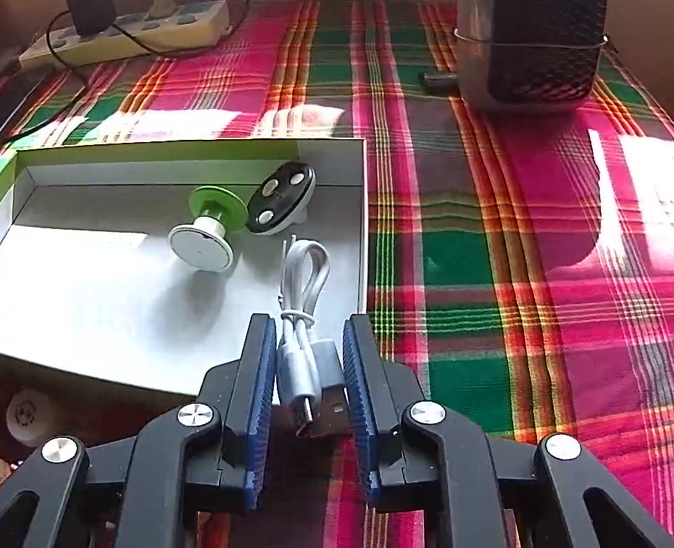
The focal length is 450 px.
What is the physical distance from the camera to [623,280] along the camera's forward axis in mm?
216

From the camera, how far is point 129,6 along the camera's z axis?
0.46m

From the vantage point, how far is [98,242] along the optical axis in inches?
9.41

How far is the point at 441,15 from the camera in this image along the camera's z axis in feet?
1.40

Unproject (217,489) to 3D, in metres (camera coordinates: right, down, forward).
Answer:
(-0.019, 0.036, 0.066)

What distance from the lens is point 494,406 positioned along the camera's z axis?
0.596 feet

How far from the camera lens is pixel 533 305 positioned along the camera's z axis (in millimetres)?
209

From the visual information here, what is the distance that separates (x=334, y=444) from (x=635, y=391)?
146 mm

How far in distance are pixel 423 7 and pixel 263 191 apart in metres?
0.35

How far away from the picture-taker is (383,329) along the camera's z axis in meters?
0.21

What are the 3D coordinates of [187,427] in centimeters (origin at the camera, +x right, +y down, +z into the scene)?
(-2.6, 2.9, 7.5)

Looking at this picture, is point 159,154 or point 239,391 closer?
point 239,391

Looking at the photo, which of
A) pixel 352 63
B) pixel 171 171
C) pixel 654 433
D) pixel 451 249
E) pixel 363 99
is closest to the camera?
pixel 654 433

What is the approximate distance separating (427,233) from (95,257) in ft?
0.62

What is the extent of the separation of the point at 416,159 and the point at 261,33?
24.9 centimetres

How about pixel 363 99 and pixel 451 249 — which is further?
pixel 363 99

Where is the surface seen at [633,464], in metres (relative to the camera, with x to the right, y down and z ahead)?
(0.135, 0.091, 0.157)

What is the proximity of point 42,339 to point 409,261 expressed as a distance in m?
0.20

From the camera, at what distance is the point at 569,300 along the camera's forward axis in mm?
211

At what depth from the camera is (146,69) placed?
37.0 centimetres

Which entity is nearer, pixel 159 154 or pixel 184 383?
pixel 184 383

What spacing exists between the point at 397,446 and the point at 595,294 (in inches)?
7.35

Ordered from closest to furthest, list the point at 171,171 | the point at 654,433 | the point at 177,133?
the point at 654,433 → the point at 171,171 → the point at 177,133
